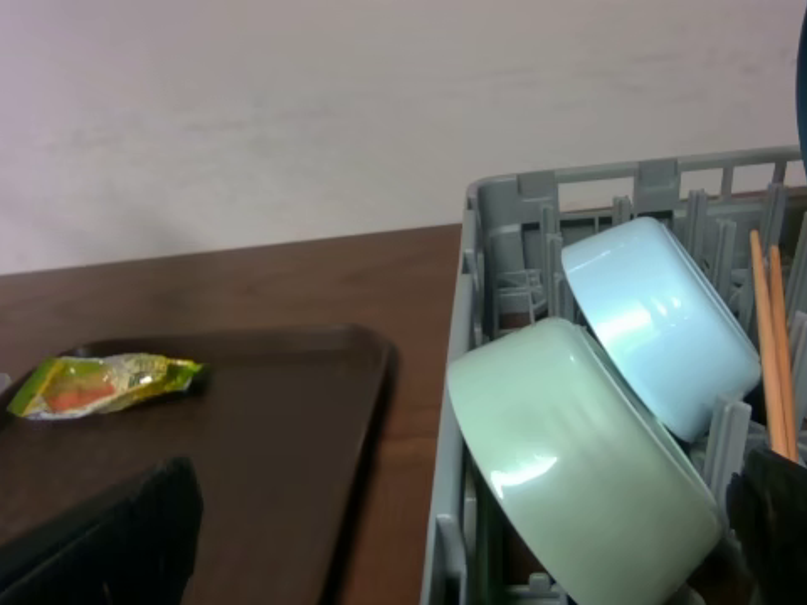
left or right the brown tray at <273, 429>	left
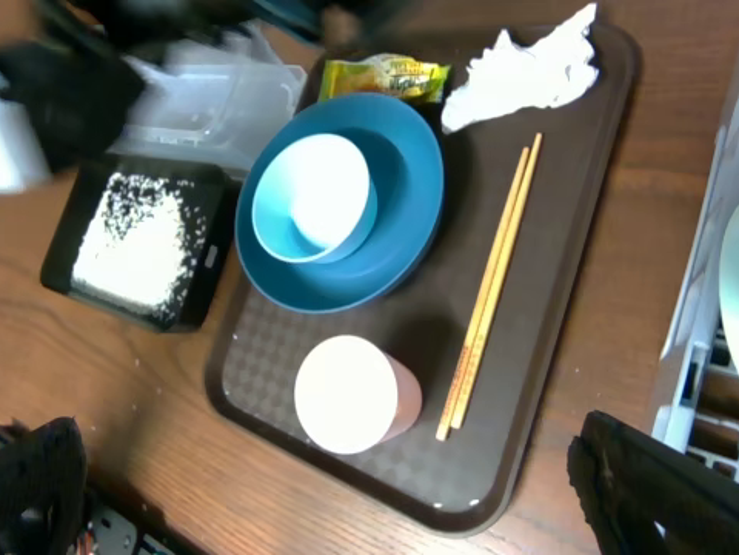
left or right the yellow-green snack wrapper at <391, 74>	right
